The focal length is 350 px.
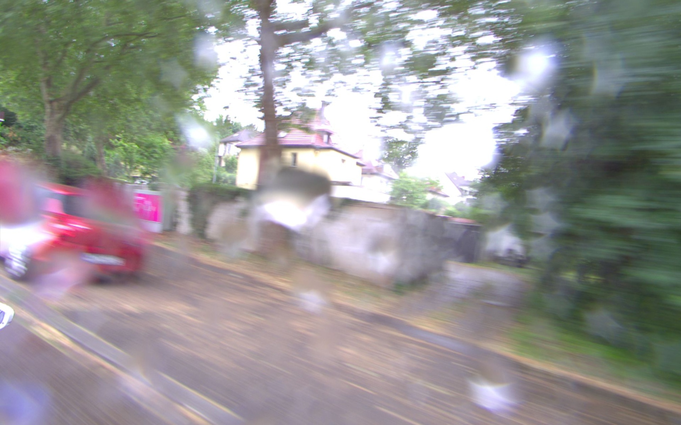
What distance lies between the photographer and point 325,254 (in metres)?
10.5

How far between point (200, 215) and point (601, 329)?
1276cm

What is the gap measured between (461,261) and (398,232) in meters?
13.0

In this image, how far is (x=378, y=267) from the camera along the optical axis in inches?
377

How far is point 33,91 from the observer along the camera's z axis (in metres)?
23.5

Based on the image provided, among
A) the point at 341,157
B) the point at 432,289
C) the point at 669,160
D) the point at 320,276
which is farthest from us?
the point at 341,157

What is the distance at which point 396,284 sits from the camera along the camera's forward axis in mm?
9638

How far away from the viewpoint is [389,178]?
172ft

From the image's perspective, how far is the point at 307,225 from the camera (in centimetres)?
1088

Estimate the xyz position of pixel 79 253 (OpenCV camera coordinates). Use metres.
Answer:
(-3.92, 0.45, 5.23)

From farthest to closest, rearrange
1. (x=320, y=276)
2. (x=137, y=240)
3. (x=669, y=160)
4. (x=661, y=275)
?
(x=320, y=276) → (x=137, y=240) → (x=669, y=160) → (x=661, y=275)

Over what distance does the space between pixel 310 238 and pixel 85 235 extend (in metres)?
6.26

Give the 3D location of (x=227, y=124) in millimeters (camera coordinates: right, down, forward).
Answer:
(-4758, -3906, 14481)

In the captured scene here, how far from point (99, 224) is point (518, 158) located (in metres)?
10.6

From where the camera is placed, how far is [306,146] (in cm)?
3530

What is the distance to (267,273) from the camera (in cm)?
883

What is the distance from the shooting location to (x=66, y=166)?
1844 cm

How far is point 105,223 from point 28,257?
1021mm

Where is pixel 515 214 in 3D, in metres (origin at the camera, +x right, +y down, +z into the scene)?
(3.54, -0.15, 7.17)

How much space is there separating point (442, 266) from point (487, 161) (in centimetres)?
441

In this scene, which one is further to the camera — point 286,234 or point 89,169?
point 89,169

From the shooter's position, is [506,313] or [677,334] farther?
[506,313]
